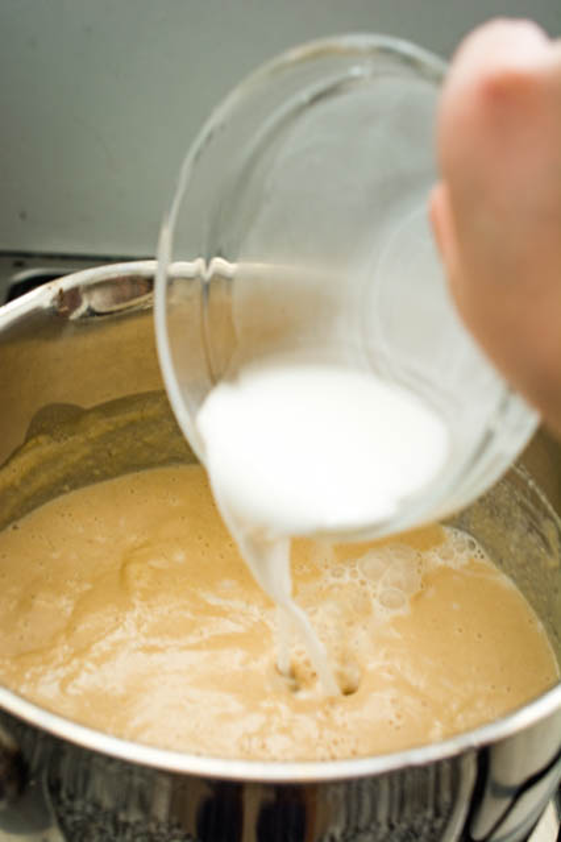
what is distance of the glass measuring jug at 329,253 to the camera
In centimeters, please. 39.5 cm.
